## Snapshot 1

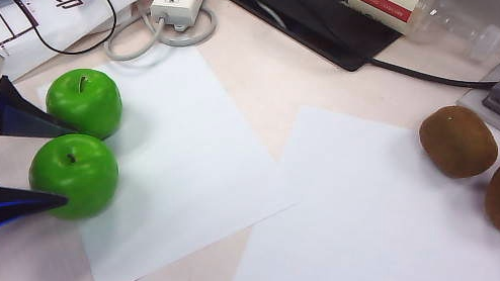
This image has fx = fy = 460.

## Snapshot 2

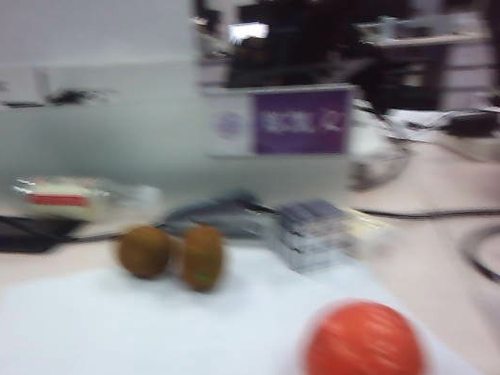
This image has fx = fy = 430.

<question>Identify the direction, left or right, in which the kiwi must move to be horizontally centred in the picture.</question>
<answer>right</answer>
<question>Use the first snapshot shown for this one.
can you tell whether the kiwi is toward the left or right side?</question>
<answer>right</answer>
